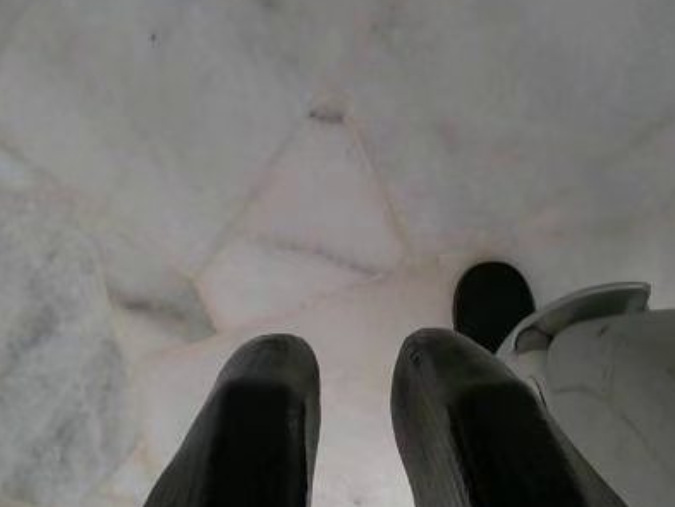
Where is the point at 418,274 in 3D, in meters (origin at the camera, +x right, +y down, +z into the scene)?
(0.073, 0.020, 0.643)

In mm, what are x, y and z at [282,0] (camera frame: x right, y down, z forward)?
(-52, -236, 673)

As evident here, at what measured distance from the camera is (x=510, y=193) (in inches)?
24.94

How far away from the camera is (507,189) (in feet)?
2.079

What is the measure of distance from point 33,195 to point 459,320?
17.64 inches

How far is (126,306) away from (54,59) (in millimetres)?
264

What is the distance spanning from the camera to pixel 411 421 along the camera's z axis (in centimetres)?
8.7

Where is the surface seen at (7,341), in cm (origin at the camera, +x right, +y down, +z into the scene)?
(-34.8, 9.3, 71.4)

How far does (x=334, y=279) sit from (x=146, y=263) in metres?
0.189

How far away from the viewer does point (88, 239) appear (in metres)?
0.700

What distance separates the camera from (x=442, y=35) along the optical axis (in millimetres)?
648

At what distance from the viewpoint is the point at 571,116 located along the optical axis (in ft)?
2.065

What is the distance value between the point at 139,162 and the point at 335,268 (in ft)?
0.734

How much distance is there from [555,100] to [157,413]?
18.69 inches

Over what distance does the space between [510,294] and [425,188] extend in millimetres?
123

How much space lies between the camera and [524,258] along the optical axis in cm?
62.9

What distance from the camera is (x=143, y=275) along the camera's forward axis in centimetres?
68.8

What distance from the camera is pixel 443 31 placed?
2.126 feet
